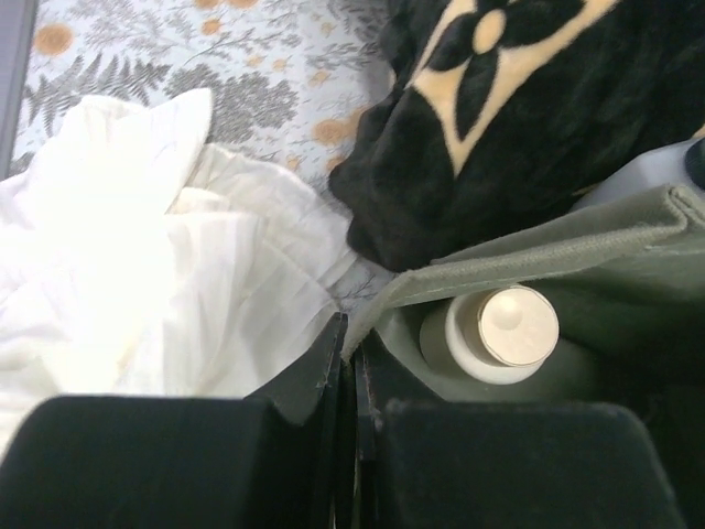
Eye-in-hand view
Q1. How far does the spot at column 259, row 267 lie from the point of view of this shot? (in centimetres)
A1. It's 38.0 cm away.

Q2. Can you tell me which is farther away, the spot at column 458, row 84 or the spot at column 286, row 254?
A2. the spot at column 286, row 254

Q3. Checking: how far is the spot at column 257, row 280 from my camera right now? (in centimetres)
A3. Depth: 37.4 cm.

Q4. What's the distance from my viewpoint to the spot at column 193, row 186? (in centimetres)
A4. The spot at column 193, row 186 sits about 39.2 cm away.

Q5. what is distance of the spot at column 20, row 332 to the camera
(in centimetres)
A5. Close to 35.1 cm.

